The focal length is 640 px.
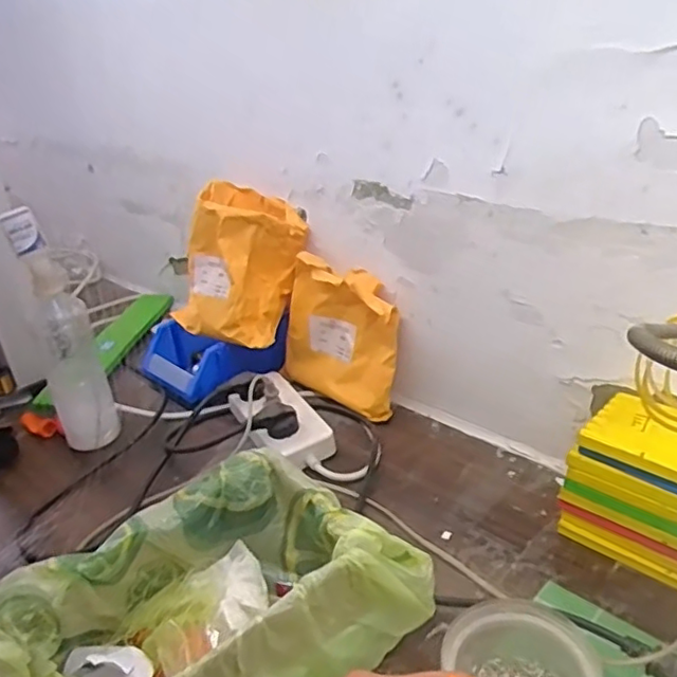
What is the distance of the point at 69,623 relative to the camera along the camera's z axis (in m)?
0.444

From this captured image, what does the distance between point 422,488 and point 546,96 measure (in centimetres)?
37.6

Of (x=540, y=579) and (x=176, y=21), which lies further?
(x=176, y=21)

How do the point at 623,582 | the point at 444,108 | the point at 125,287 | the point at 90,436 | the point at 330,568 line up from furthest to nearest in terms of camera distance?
the point at 125,287
the point at 90,436
the point at 444,108
the point at 623,582
the point at 330,568

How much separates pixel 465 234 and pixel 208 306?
1.128 ft

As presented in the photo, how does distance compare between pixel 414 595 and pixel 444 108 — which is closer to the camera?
pixel 414 595

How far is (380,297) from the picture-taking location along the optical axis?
2.311 ft

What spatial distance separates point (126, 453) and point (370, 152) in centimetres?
42.2

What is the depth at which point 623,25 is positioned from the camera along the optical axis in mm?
458

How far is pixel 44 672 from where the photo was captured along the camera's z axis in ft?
1.414

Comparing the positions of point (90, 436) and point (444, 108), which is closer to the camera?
point (444, 108)

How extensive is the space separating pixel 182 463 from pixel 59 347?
188 millimetres

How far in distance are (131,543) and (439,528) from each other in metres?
0.276

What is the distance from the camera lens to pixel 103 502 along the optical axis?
0.645 metres

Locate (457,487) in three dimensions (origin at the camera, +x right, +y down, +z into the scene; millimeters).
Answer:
(118, 147, 638)

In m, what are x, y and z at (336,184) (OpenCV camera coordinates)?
(-0.002, -0.171, 0.714)

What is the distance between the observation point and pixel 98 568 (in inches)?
17.63

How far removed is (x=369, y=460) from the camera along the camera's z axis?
673 millimetres

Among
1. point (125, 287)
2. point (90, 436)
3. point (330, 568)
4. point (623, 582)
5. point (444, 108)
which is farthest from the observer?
point (125, 287)

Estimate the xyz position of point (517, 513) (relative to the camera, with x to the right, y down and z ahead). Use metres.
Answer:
(0.168, 0.164, 0.605)

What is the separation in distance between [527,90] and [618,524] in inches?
14.66

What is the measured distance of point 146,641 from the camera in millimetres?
451

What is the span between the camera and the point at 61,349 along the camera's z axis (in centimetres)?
70.9
